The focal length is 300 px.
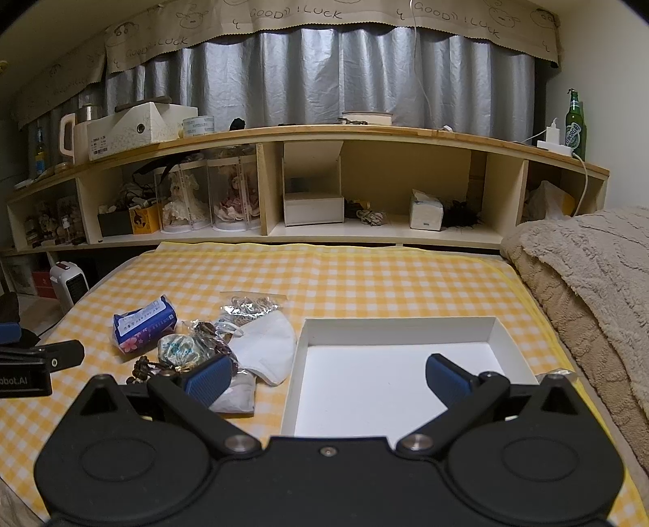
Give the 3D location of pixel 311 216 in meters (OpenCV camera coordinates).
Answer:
(-0.056, -0.184, 0.844)

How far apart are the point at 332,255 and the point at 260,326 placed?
0.305m

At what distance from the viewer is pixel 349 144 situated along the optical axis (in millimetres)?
875

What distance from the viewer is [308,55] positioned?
0.794 meters

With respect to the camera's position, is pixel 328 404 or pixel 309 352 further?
pixel 309 352

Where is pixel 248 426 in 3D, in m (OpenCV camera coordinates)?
(-0.104, 0.183, 0.338)

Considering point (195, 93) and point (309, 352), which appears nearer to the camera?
point (309, 352)

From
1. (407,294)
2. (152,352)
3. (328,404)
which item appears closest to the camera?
(328,404)

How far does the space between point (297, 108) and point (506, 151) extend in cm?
67.1

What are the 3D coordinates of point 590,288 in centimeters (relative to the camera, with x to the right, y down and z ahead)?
(46.0, 1.3, 38.8)

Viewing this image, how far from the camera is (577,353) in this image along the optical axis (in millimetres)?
399

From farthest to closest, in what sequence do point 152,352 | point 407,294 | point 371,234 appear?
point 371,234, point 407,294, point 152,352

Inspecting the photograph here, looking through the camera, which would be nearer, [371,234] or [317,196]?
[371,234]

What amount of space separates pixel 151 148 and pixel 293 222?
0.470 meters

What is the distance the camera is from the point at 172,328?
0.466 meters

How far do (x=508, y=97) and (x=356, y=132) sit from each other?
0.684 metres

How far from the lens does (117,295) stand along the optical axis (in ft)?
1.815

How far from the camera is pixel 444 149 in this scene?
866mm

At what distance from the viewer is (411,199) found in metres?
0.863

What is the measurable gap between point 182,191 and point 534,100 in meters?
1.280

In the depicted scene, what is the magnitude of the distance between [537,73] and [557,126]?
0.275 metres

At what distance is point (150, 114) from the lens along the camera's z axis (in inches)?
23.20

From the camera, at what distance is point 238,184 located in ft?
2.757
